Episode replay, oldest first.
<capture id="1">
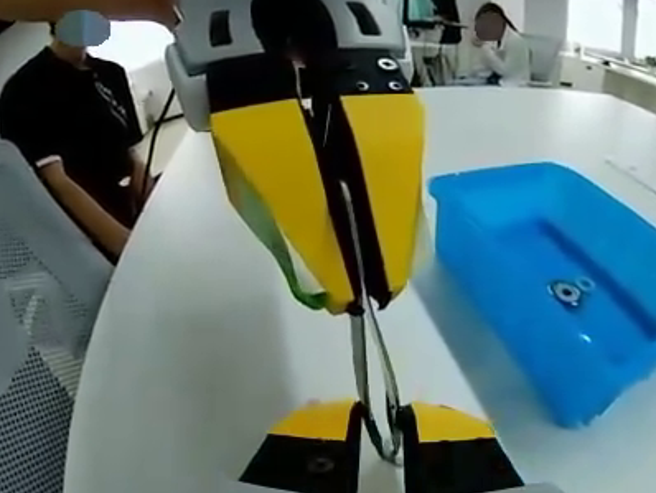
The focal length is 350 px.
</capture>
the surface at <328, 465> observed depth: 2.8 inches
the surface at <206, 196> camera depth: 13.9 inches
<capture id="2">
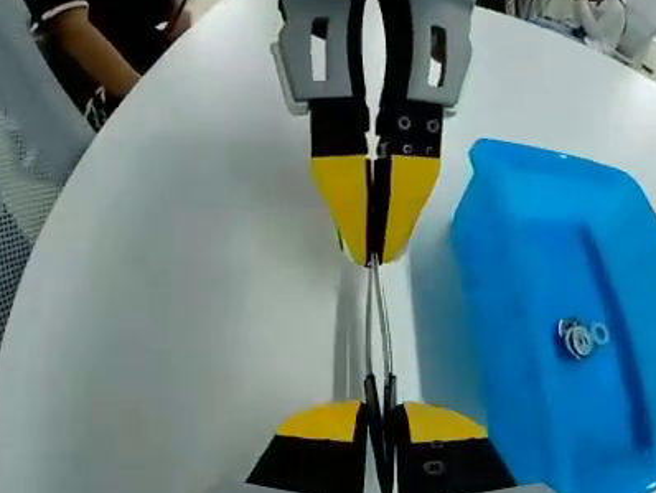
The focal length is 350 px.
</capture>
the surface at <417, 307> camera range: 6.2 inches
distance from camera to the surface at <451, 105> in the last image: 5.0 inches
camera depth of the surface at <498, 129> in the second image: 9.8 inches
